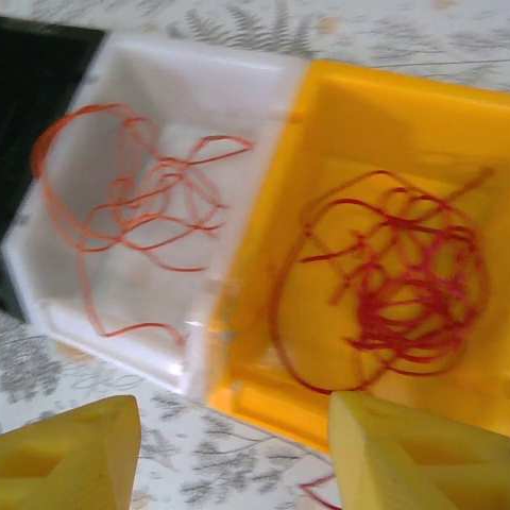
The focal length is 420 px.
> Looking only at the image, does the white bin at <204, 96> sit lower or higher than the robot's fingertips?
Higher.
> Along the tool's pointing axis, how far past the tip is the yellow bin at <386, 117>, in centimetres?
14.3 cm.
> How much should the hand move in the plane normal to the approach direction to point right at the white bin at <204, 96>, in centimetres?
Left 1.5 cm, up 5.2 cm.
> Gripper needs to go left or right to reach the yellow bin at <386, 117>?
Right.
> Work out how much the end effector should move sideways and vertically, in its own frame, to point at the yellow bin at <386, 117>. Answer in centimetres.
Right 7.7 cm, up 4.7 cm.
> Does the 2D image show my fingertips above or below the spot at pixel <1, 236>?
Below.
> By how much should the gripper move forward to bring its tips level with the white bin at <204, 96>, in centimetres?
20.2 cm.
